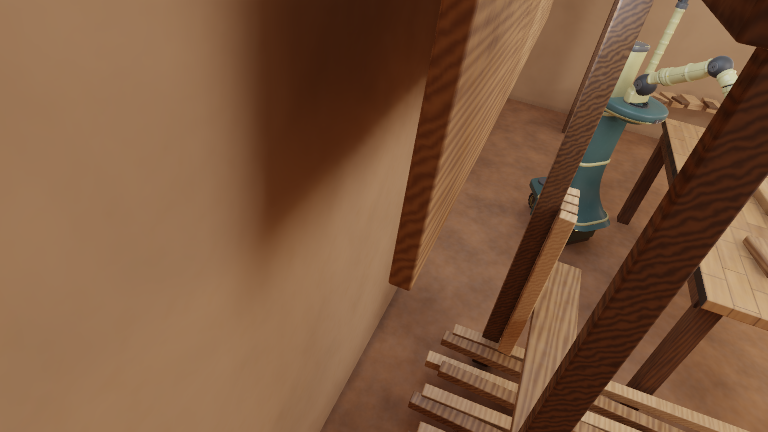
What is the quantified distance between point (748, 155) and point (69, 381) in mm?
865

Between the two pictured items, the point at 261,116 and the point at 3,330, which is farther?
the point at 261,116

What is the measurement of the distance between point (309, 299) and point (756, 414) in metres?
2.41

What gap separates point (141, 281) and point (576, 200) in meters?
1.51

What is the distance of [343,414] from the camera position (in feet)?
6.56

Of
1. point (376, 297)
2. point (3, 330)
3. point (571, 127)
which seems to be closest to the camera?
point (3, 330)

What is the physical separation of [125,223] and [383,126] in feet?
2.97

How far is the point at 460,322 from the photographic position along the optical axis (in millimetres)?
2487

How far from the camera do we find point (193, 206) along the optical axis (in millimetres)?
632

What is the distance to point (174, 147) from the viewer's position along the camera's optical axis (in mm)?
559

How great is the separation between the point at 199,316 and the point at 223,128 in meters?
0.31

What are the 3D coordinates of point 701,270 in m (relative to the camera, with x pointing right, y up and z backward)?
(1.258, -0.216, -1.816)

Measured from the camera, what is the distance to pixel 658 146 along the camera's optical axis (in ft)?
10.04

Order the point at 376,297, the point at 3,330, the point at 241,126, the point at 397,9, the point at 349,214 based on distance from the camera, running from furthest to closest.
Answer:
the point at 376,297
the point at 349,214
the point at 397,9
the point at 241,126
the point at 3,330

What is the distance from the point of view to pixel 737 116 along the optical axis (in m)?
0.56

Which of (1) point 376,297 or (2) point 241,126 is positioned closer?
(2) point 241,126

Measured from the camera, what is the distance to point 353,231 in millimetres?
1407

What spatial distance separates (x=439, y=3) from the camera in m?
1.46

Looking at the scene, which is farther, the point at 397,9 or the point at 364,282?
the point at 364,282

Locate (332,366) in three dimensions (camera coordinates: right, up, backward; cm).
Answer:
(-19.6, -57.3, -174.7)

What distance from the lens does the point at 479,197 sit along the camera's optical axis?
346.1cm

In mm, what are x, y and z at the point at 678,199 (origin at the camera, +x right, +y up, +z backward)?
(412, 23, -642)

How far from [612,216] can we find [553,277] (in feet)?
5.62
